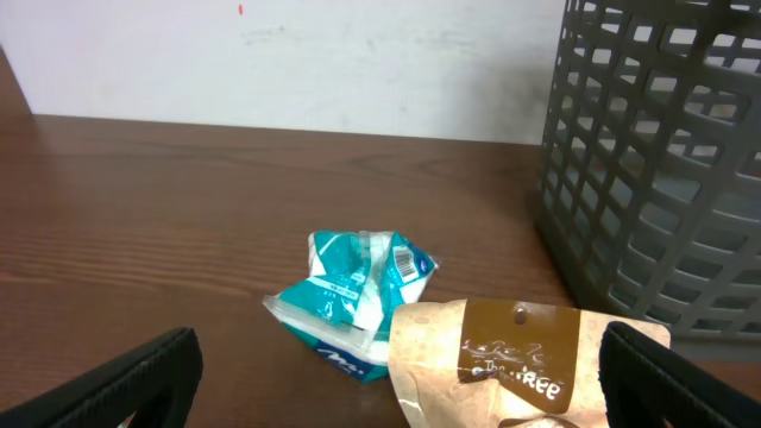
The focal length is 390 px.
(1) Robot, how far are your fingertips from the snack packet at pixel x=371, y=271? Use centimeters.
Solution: about 17.4 centimeters
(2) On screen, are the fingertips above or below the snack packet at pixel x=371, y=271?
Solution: below
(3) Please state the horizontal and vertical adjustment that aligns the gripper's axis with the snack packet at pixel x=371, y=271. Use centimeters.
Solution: left 0.8 centimeters; down 8.1 centimeters
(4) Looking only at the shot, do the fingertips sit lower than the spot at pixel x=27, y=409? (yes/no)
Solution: no
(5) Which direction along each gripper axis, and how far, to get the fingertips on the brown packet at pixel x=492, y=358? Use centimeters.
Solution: right 6.6 centimeters; down 10.5 centimeters; forward 9.7 centimeters
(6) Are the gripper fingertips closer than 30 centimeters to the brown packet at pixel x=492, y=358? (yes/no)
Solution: yes
